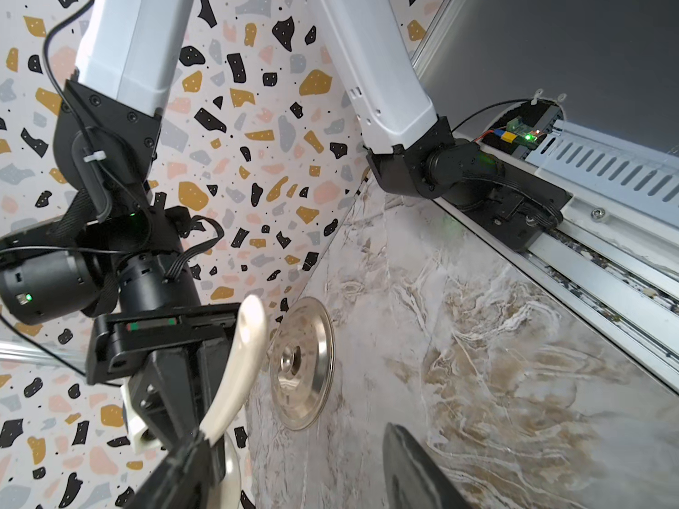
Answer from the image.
1. Measure the straight-line distance from the point at column 589, row 195 to the point at column 418, row 7. In cm, please. Tell me briefly.
Roughly 42.8 cm in a straight line.
2. dist the point at column 25, row 216 to the point at column 326, row 413, in cm? Tell me briefly.
Roughly 66.5 cm.
3. Estimate how far from the lens the point at column 418, row 7 is. In cm, please. Answer in a sentence.
The camera is 57.0 cm from the point at column 418, row 7.
